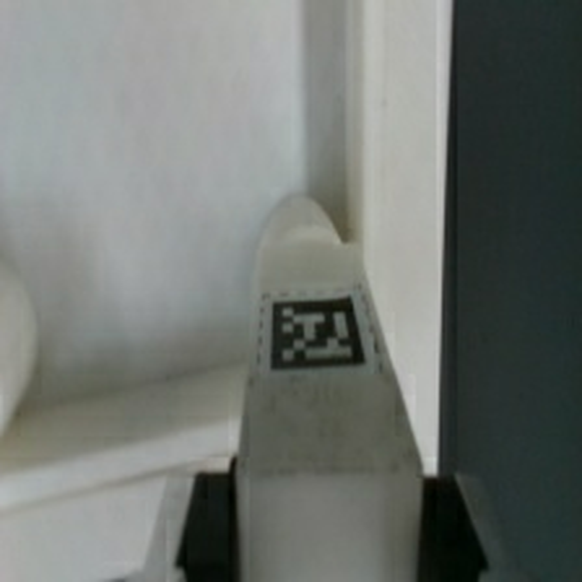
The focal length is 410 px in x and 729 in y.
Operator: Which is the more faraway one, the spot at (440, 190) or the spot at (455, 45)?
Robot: spot at (455, 45)
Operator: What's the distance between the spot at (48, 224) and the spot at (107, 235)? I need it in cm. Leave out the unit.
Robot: 2.0
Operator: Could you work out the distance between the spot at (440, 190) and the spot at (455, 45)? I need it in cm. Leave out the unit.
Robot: 4.1
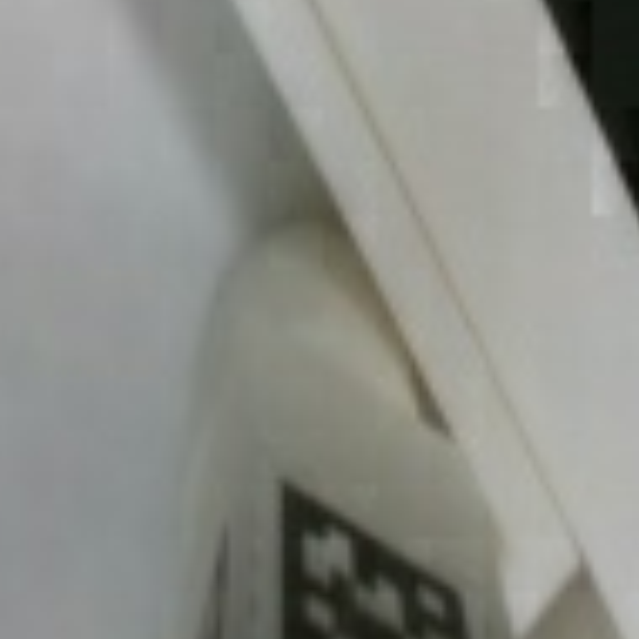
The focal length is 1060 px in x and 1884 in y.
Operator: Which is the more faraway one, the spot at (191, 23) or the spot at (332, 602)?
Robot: spot at (191, 23)
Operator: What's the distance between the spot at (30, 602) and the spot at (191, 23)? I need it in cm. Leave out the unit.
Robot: 5.9
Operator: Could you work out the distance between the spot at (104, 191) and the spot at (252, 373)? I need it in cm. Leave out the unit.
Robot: 4.2
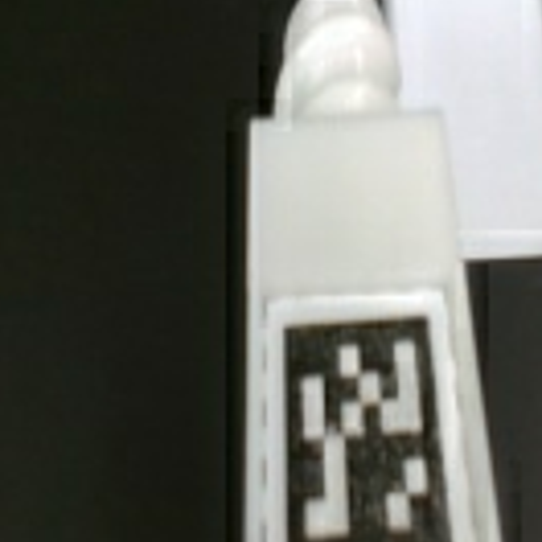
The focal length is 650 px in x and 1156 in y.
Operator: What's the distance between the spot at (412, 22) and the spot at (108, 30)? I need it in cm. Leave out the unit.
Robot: 9.8
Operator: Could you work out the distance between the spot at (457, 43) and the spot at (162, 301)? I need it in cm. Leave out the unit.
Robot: 10.3
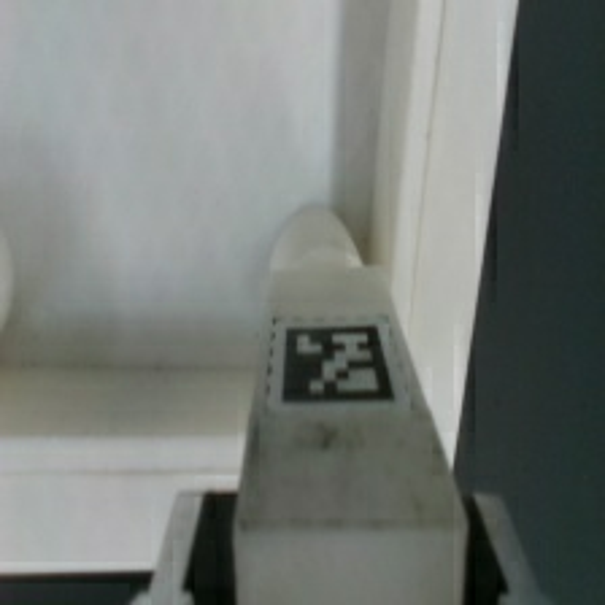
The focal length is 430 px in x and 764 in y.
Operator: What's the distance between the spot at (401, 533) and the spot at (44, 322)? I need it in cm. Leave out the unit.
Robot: 12.7
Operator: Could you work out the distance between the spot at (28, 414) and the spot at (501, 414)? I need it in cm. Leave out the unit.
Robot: 17.2
